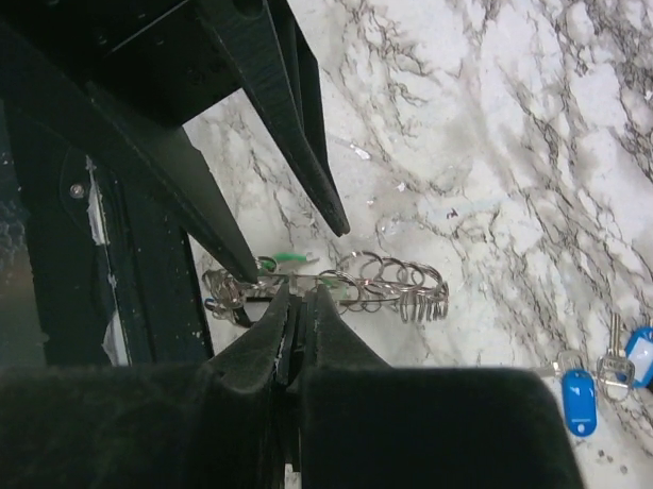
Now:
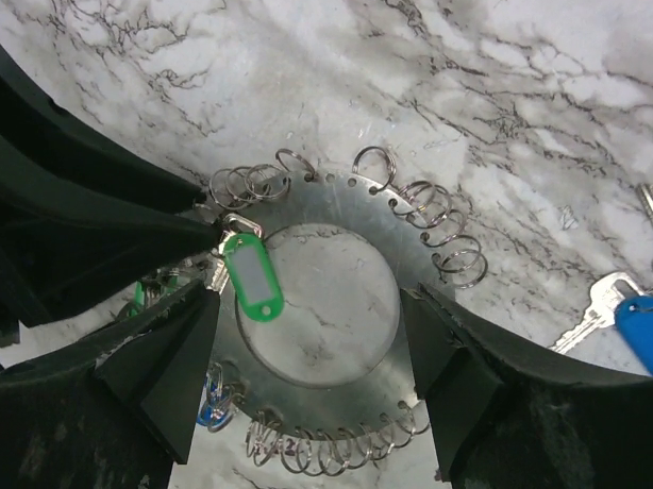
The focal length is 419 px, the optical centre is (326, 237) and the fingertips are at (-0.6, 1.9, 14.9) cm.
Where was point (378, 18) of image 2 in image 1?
[535, 141]
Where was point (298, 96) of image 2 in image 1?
[468, 150]
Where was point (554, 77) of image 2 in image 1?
[605, 232]
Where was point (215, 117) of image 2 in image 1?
[415, 128]
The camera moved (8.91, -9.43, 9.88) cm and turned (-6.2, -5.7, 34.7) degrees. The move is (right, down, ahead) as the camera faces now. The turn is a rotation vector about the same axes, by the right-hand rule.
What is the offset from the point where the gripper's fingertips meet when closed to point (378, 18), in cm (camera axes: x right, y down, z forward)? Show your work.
In image 1: (535, 141)
Lens distortion: small
Without the rotation = (535, 141) rotated by (6.2, 5.7, -34.7) degrees = (482, -38)
Parallax in x = 482 − 378 = 104 px
Pixels from centre = 482 − 326 = 156 px
Depth = (focal length × move right − pixels from centre × move ahead) ÷ parallax = (419 × 8.91 − 156 × 9.88) ÷ 104 = (3733.29 − 1541.28) ÷ 104 = 2192.01 ÷ 104 = 21.1 cm
Right of the camera ≈ 2.6 cm
Down from the camera ≈ -11.2 cm
Offset = (right, down, depth) − fingertips = (2.6, -11.2, 21.1) − (-0.6, 1.9, 14.9) = (3.2, -13.1, 6.2) cm
Would the fingertips close on that exact spot? no
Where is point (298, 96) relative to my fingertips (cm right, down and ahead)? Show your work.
In image 1: (468, 150)
Lens distortion: small
Without the rotation = (468, 150) rotated by (6.2, 5.7, -34.7) degrees = (425, 17)
Parallax in x = 425 − 298 = 127 px
Pixels from centre = 425 − 326 = 99 px
Depth = (focal length × move right − pixels from centre × move ahead) ÷ parallax = (419 × 8.91 − 99 × 9.88) ÷ 127 = (3733.29 − 978.12) ÷ 127 = 2755.17 ÷ 127 = 21.7 cm
Right of the camera = (x − centre x) × depth ÷ focal length = (298 − 326) × 21.7 ÷ 419 = -1.5 cm
Down from the camera = (y − centre y) × depth ÷ focal length = (96 − 237) × 21.7 ÷ 419 = -7.3 cm
Offset = (right, down, depth) − fingertips = (-1.5, -7.3, 21.7) − (-0.6, 1.9, 14.9) = (-0.9, -9.2, 6.8) cm
Would the fingertips close on that exact spot? no
